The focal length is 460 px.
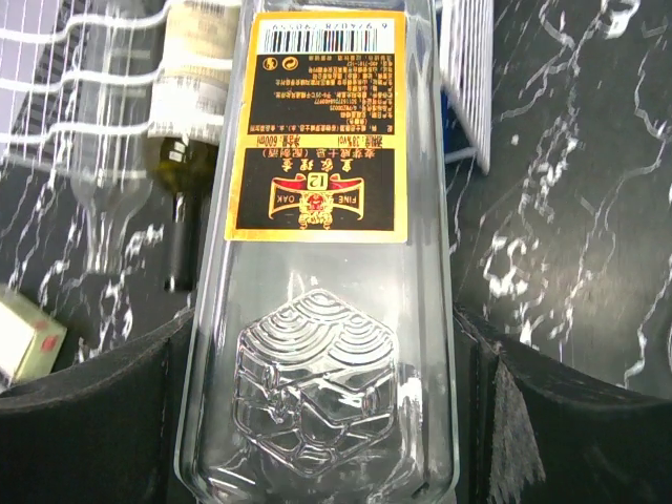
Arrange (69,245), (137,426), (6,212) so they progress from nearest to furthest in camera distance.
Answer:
(137,426) < (69,245) < (6,212)

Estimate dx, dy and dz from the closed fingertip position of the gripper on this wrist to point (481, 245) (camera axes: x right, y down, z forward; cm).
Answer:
(10.4, -2.4, 16.9)

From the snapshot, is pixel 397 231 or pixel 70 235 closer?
pixel 397 231

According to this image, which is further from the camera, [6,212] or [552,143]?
[6,212]

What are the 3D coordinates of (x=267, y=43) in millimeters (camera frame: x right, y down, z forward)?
(-19, -59, 130)

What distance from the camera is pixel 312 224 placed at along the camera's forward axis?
11.2 cm

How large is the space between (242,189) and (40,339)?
0.46 m

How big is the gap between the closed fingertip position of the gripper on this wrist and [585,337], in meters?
0.21

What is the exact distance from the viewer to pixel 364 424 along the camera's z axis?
0.319 ft

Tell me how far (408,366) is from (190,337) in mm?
55

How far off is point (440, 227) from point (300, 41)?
0.216 feet

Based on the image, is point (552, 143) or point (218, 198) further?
point (552, 143)

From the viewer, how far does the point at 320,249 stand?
110mm

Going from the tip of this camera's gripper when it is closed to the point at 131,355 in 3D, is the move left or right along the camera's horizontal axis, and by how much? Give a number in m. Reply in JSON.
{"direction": "left", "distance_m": 0.042}

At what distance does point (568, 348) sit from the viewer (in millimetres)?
288

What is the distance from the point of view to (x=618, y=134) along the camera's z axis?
287 mm

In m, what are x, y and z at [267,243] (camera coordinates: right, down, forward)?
(-0.017, -0.002, 0.112)

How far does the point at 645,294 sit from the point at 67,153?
566mm

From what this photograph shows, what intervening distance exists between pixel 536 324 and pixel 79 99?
1.710ft

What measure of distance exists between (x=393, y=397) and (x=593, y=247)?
0.25 metres

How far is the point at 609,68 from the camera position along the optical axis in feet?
0.96

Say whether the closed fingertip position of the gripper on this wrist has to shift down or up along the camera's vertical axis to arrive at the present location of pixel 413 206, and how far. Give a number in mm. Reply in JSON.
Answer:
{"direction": "up", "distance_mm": 31}

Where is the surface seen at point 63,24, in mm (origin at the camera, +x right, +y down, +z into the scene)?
(-317, -265, 544)

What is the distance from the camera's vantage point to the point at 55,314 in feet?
1.65

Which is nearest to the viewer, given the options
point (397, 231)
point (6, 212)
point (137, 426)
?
point (137, 426)

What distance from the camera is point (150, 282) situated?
447 millimetres

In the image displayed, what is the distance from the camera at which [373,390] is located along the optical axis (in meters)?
0.10
